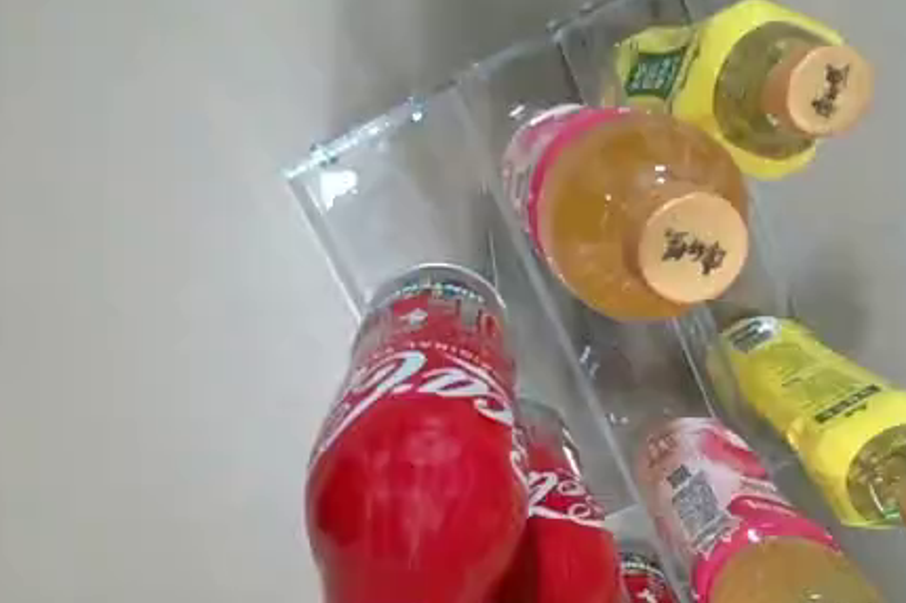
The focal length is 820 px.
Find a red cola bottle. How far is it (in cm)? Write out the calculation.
Pixel: (414, 494)
Edge pixels: (313, 545), (515, 550)
Size in pixels = sqrt((515 - 313)**2 + (550 - 545)**2) = 202 px
True size ~ 4.3 cm
Depth = focal length * true size / size in pixels = 820 * 4.3 / 202 = 17.5 cm
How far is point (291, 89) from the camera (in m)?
0.472
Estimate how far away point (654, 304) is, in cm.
25.2
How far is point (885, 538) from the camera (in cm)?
58.4
